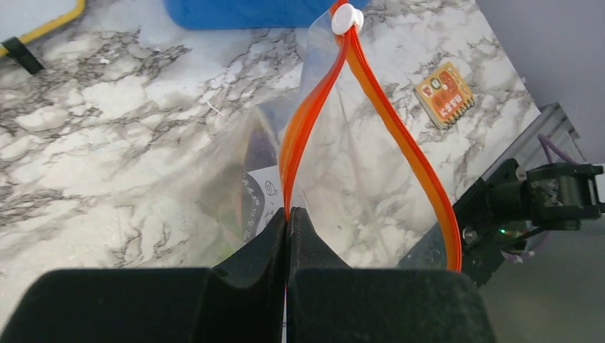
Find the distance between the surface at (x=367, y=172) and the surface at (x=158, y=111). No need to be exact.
27 cm
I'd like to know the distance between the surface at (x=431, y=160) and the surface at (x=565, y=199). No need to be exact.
17 cm
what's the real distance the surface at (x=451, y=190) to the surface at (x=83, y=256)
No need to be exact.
49 cm
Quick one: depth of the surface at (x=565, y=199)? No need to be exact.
38 cm
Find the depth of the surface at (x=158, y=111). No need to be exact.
34 cm
